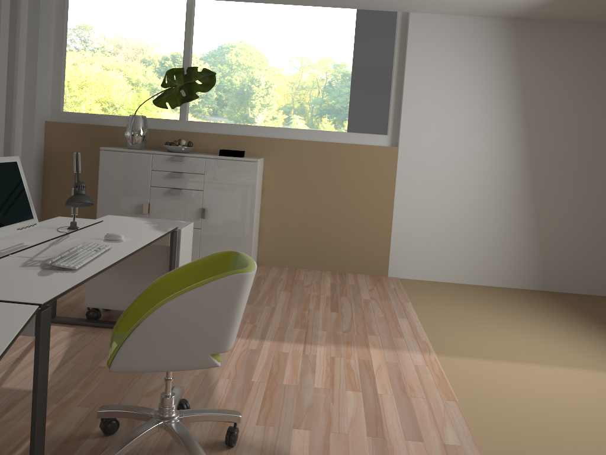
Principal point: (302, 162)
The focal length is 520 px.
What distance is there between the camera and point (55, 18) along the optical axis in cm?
539

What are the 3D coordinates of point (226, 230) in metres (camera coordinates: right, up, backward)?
(-0.72, -0.63, -4.92)

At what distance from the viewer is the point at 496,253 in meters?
5.17

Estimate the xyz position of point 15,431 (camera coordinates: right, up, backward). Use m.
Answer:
(-1.22, -1.14, -2.22)

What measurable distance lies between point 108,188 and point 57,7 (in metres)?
2.01

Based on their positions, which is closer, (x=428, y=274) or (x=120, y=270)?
(x=120, y=270)

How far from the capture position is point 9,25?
4769 mm

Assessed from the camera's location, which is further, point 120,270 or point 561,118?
point 561,118

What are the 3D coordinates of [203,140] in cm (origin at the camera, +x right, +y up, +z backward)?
(-101, 23, -527)

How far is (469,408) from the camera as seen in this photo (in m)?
2.70

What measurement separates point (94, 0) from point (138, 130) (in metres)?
1.54

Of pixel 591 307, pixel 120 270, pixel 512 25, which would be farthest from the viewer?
pixel 512 25

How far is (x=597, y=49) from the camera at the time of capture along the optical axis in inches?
198

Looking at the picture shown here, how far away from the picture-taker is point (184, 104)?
5.36m

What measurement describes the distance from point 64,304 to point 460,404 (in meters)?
2.77

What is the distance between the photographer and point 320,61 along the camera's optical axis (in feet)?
17.3

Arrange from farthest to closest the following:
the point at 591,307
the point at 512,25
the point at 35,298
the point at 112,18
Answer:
the point at 112,18, the point at 512,25, the point at 591,307, the point at 35,298

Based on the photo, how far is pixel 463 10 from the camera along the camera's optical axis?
16.0ft

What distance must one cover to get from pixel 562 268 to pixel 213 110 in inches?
151

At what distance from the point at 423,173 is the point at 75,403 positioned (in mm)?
3677

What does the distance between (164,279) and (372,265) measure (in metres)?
3.30

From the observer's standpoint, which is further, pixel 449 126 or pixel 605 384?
pixel 449 126

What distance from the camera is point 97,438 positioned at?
221 centimetres
